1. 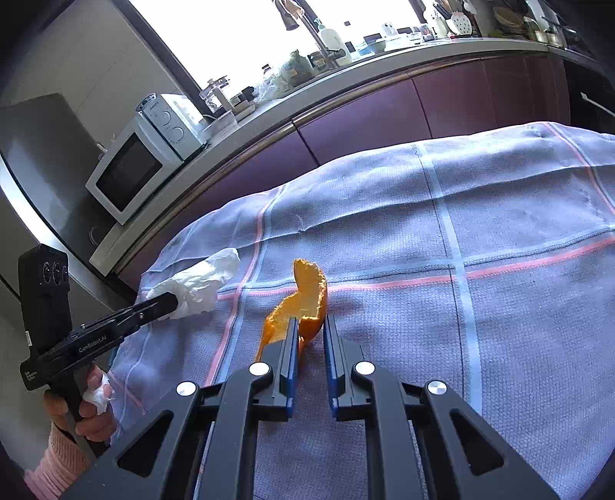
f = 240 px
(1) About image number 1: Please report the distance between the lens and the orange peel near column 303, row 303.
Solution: That's 13.2 centimeters.
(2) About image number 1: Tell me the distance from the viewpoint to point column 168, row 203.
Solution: Roughly 50.6 centimeters.
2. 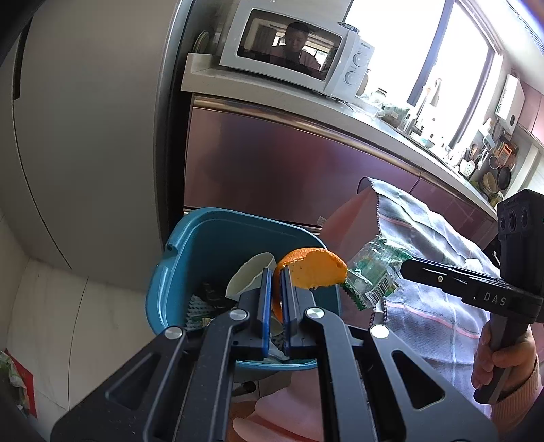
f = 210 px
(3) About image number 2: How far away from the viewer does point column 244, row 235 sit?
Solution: About 29.3 centimeters.
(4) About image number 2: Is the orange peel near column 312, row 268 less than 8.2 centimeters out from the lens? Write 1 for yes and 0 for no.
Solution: 0
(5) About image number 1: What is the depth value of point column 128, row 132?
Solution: 48.5 centimeters or so.
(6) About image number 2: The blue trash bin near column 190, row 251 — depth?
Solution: The blue trash bin near column 190, row 251 sits about 25.4 centimeters away.
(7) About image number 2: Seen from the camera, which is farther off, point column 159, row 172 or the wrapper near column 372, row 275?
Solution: The farther one is point column 159, row 172.
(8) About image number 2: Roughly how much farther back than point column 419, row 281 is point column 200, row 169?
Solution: 34.5 centimeters farther.
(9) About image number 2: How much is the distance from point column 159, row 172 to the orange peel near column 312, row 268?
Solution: 41.8 centimeters or so.
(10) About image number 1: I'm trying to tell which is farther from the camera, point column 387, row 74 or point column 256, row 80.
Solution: Probably point column 256, row 80.
